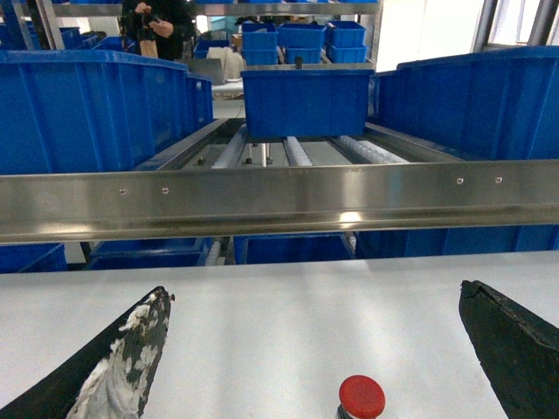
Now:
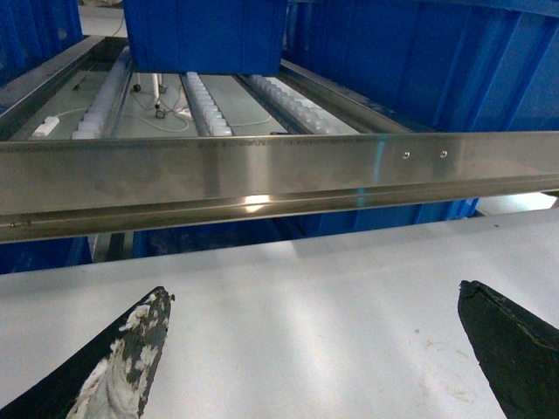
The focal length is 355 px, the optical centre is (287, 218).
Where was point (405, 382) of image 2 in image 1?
[460, 372]
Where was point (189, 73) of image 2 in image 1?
[289, 138]
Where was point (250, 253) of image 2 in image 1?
[329, 266]
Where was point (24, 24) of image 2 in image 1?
[182, 110]
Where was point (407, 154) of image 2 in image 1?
[461, 179]
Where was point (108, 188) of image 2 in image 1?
[228, 202]
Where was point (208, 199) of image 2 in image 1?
[297, 214]
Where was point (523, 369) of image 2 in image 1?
on the gripper
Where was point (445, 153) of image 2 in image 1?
[500, 178]
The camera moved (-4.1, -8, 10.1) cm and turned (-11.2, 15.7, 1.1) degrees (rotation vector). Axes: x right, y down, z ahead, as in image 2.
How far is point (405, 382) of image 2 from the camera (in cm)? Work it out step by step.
In image 1: (460, 372)
Lens distortion: small
Without the rotation = (460, 372) rotated by (11.2, -15.7, -1.1) degrees = (347, 284)
Shift in y = 284 − 382 = -98 px
Pixels from centre = 284 − 218 = 66 px
Depth = (focal length × move down − pixels from centre × move ahead) ÷ shift = (355 × (-8) − 66 × 10.1) ÷ (-98) = (-2840 − 666.6) ÷ (-98) = -3506.6 ÷ (-98) = 35.8 cm
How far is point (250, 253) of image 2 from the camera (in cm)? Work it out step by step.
In image 1: (329, 266)
Lens distortion: small
Without the rotation = (329, 266) rotated by (11.2, -15.7, -1.1) degrees = (231, 196)
Shift in y = 196 − 253 = -57 px
Pixels from centre = 196 − 218 = -22 px
Depth = (focal length × move down − pixels from centre × move ahead) ÷ shift = (355 × (-8) − (-22) × 10.1) ÷ (-57) = (-2840 − (-222.2)) ÷ (-57) = -2617.8 ÷ (-57) = 45.9 cm
